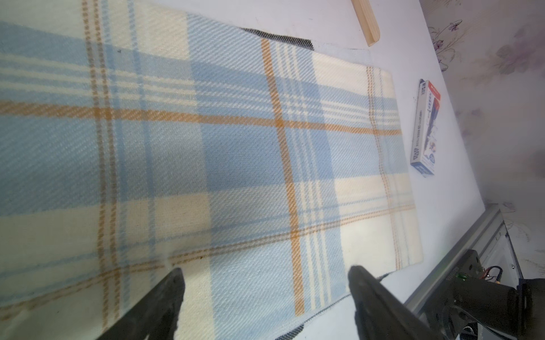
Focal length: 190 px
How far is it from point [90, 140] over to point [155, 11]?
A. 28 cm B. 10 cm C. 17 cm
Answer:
B
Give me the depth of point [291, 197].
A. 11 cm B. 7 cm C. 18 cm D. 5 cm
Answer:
C
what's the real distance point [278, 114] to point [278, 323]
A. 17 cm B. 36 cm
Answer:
A
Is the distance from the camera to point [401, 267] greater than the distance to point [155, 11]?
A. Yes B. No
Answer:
A
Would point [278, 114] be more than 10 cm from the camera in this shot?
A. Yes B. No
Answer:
A
